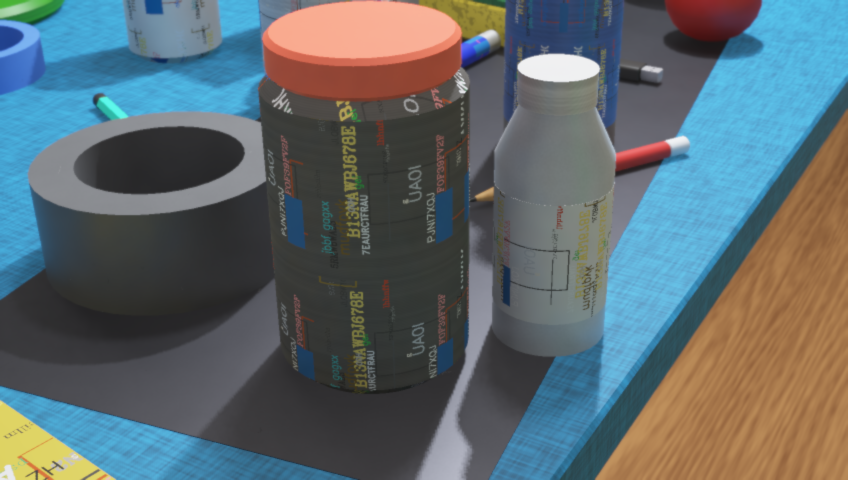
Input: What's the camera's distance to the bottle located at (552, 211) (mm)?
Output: Its depth is about 424 mm.
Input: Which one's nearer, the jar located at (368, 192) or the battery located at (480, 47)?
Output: The jar is nearer.
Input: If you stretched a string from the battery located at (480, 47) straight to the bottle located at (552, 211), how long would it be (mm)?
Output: Close to 360 mm.
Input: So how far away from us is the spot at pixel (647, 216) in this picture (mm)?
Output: Its depth is about 563 mm.
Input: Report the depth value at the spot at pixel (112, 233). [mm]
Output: Around 469 mm.
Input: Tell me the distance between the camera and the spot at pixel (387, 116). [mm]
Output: I'd estimate 376 mm.
